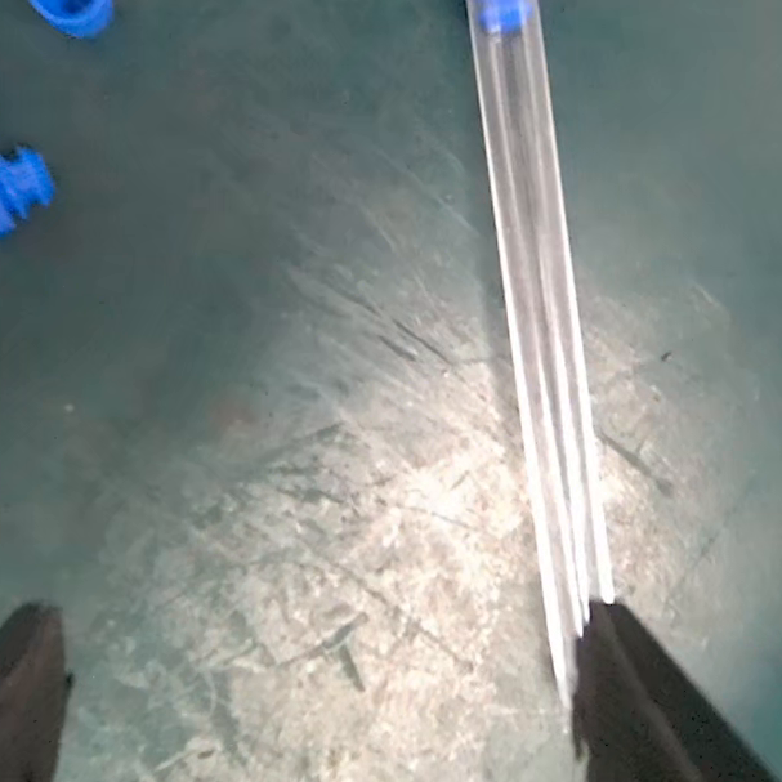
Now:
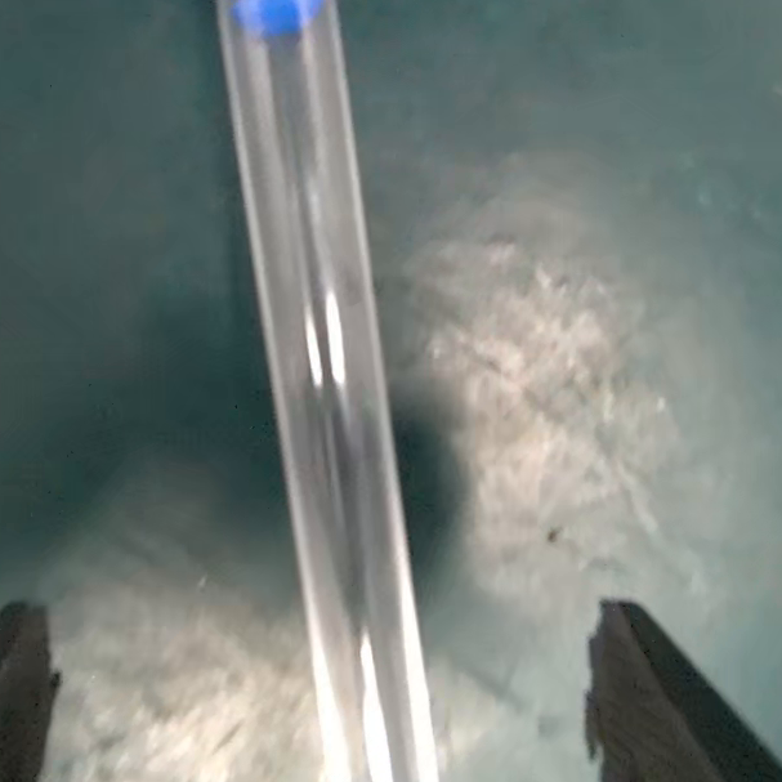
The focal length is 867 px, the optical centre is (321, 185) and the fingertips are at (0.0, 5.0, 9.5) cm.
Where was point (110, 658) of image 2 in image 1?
[386, 424]
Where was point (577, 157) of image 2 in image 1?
[676, 117]
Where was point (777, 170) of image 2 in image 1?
out of view
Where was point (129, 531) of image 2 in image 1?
[399, 341]
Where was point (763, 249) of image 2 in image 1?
out of view
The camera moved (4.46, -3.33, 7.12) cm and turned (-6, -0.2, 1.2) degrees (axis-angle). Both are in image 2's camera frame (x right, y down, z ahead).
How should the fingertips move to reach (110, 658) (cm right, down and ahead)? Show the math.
In image 1: (386, 424)
Lens distortion: small
Without the rotation = (386, 424) rotated by (6, 0.2, -1.2) degrees = (391, 327)
Shift in y = 327 − 658 = -331 px
Pixels from centre = 327 − 185 = 142 px
Depth = (focal length × move down − pixels from centre × move ahead) ÷ shift = (867 × (-3.33) − 142 × 7.12) ÷ (-331) = (-2887.11 − 1011.04) ÷ (-331) = -3898.15 ÷ (-331) = 11.8 cm
Right of the camera ≈ -2.9 cm
Down from the camera ≈ 6.1 cm
From the fingertips = (right, down, depth) − fingertips = (-2.9, 6.1, 11.8) − (0.0, 5.0, 9.5) = (-2.9, 1.1, 2.3) cm
Is that point where the fingertips would close? no
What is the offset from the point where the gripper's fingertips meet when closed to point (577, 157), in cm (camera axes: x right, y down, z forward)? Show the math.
In image 1: (676, 117)
Lens distortion: small
Without the rotation = (676, 117) rotated by (6, 0.2, -1.2) degrees = (682, 17)
Shift in y = 17 − 157 = -140 px
Pixels from centre = 17 − 185 = -168 px
Depth = (focal length × move down − pixels from centre × move ahead) ÷ shift = (867 × (-3.33) − (-168) × 7.12) ÷ (-140) = (-2887.11 − (-1196.16)) ÷ (-140) = -1690.95 ÷ (-140) = 12.1 cm
Right of the camera = (x − centre x) × depth ÷ focal length = (577 − 321) × 12.1 ÷ 867 = 3.6 cm
Down from the camera = (y − centre y) × depth ÷ focal length = (157 − 185) × 12.1 ÷ 867 = -0.4 cm
From the fingertips = (right, down, depth) − fingertips = (3.6, -0.4, 12.1) − (0.0, 5.0, 9.5) = (3.6, -5.4, 2.6) cm
Is that point where the fingertips would close? no
